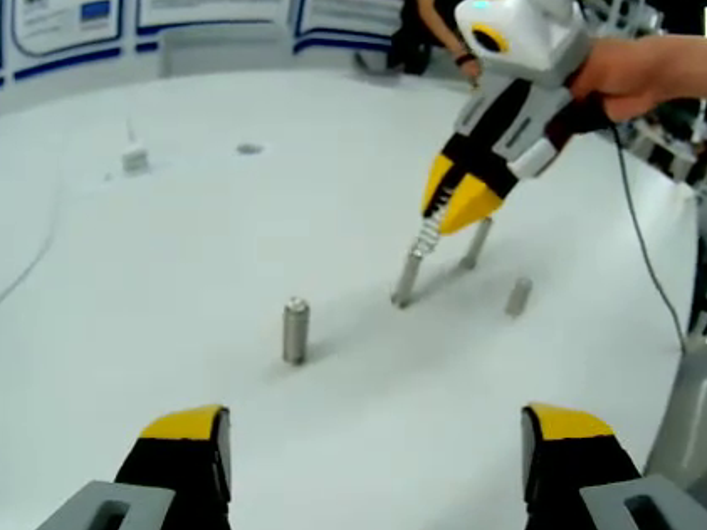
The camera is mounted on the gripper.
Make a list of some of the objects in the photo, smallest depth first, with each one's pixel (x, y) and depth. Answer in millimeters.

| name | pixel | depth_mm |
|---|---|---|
| silver metal cylinder | [296, 312] | 200 |
| silver metal cylinder | [402, 296] | 289 |
| silver metal cylinder | [518, 299] | 316 |
| silver metal cylinder | [469, 262] | 356 |
| small white device | [135, 161] | 361 |

